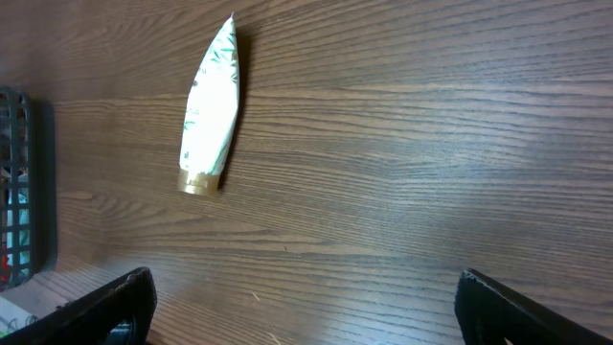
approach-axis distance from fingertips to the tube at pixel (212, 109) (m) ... 0.285
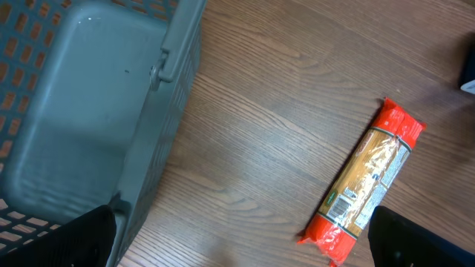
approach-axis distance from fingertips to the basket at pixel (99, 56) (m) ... 0.358
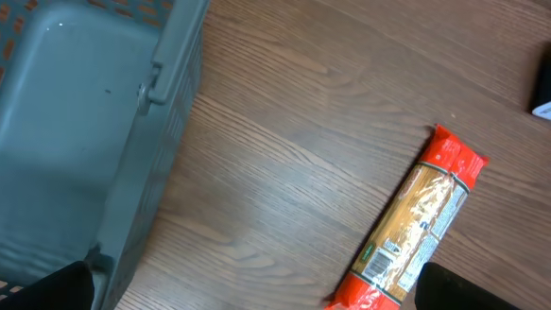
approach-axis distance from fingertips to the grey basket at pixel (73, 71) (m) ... 0.360
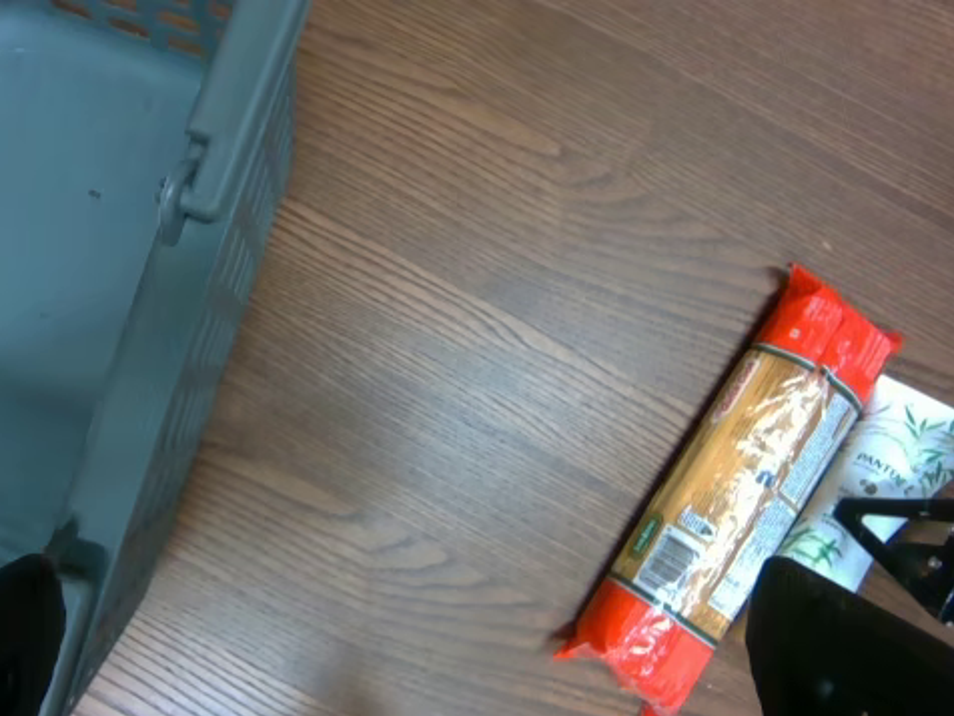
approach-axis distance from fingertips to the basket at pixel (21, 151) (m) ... 0.360
